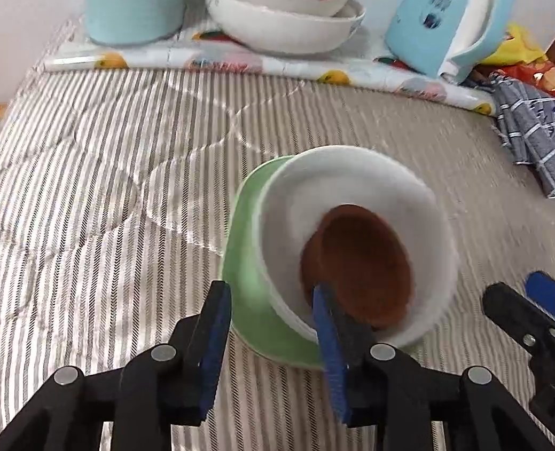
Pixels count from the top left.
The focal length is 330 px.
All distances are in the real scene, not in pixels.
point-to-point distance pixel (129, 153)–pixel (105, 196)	45 mm
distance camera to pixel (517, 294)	126 mm
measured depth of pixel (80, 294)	193 mm
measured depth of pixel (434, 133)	351 mm
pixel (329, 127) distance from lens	314 mm
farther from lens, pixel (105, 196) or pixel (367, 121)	Pixel (367, 121)
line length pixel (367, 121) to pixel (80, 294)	313 mm
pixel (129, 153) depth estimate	253 mm
